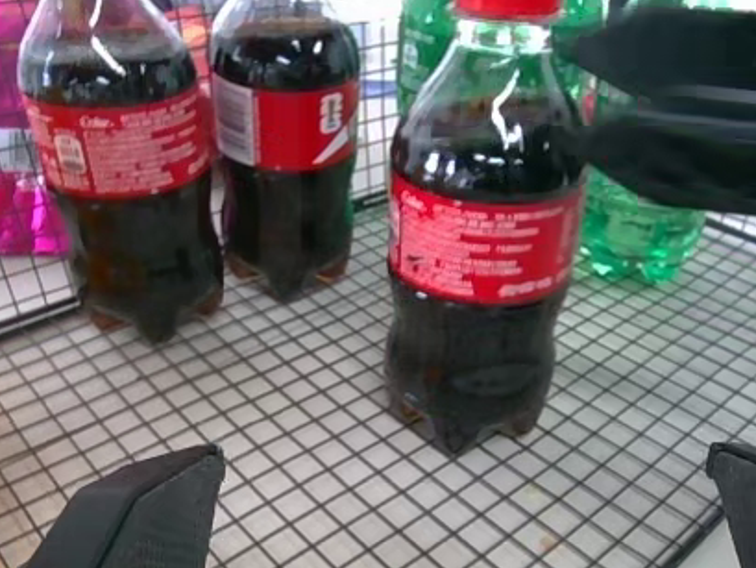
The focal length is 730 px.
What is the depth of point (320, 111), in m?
0.281
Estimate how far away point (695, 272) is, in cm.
38.4
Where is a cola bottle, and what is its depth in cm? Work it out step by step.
Location: (108, 73)
Edge pixels: (42, 162), (204, 118)
Size in pixels = √((204 − 42)² + (162 − 118)²) = 168 px
True size ≈ 5.9 cm
Distance = focal length × true size / size in pixels = 730 × 5.9 / 168 = 25.6 cm
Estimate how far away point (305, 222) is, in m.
0.310
